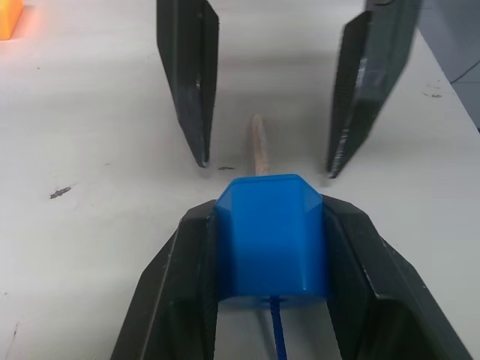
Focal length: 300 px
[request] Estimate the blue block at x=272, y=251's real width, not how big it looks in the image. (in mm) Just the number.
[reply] 27
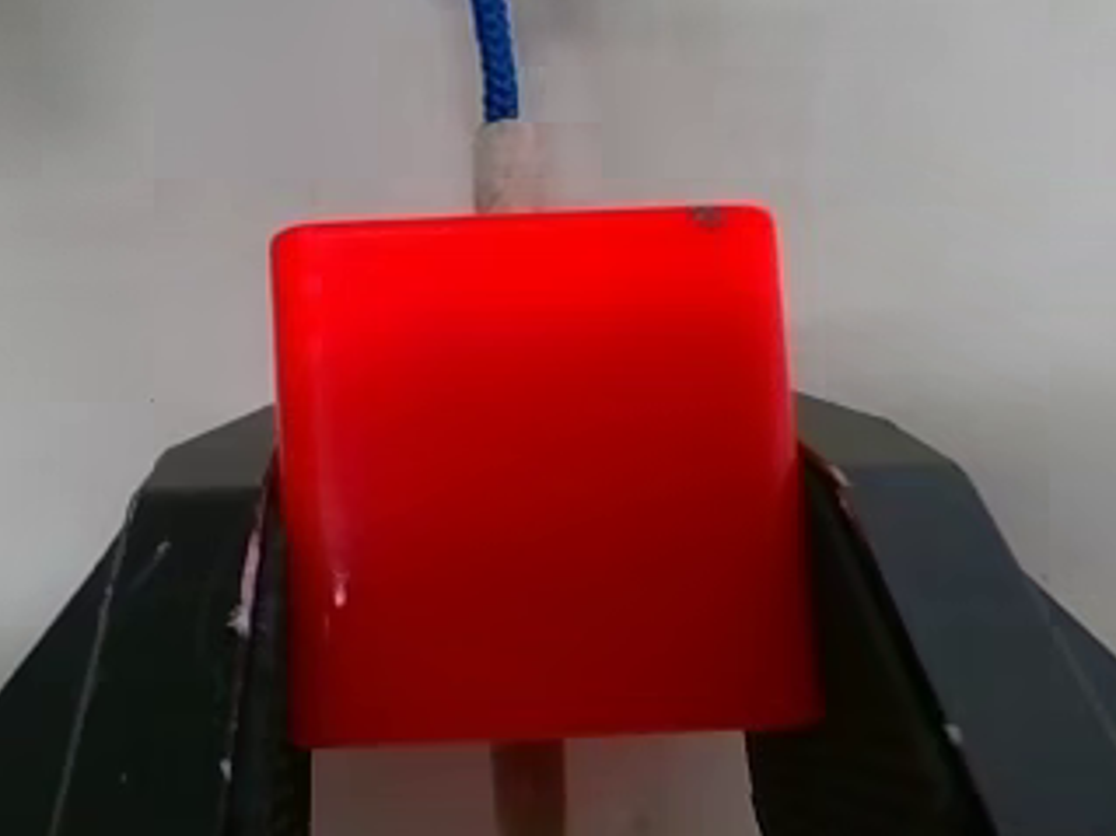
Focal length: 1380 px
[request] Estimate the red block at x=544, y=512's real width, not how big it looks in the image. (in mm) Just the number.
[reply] 28
